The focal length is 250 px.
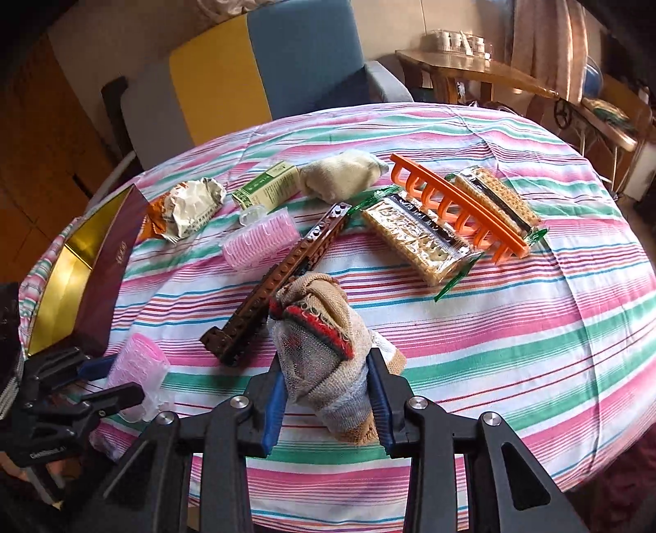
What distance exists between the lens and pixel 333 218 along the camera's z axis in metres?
0.199

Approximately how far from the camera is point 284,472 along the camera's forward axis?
120 mm

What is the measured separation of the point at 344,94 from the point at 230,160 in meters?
0.651

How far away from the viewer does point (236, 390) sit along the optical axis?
0.155m

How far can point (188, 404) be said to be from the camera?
15.4cm

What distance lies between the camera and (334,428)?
0.106 metres

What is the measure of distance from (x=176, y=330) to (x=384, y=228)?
196 millimetres

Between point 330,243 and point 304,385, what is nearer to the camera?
point 304,385

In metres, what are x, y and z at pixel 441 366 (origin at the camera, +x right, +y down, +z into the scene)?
(0.070, 0.048, 0.139)

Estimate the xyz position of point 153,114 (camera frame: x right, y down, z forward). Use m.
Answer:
(-0.779, -0.775, 0.720)

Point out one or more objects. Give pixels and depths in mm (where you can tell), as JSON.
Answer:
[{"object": "long brown studded brick bar", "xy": [279, 282]}, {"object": "orange plastic comb-shaped rack", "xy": [455, 204]}, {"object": "rolled cream sock", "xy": [342, 174], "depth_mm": 202}, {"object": "round tabletop", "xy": [512, 328], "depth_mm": 138}]

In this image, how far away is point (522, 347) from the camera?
130 mm

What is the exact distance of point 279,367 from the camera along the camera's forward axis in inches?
3.96

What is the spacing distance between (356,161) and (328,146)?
0.119 m

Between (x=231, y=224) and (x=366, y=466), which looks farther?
(x=231, y=224)

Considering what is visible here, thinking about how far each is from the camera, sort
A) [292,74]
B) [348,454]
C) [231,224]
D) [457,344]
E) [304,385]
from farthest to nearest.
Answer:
[292,74]
[231,224]
[457,344]
[348,454]
[304,385]

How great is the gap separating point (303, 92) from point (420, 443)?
100.1 cm

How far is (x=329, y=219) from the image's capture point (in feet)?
0.653
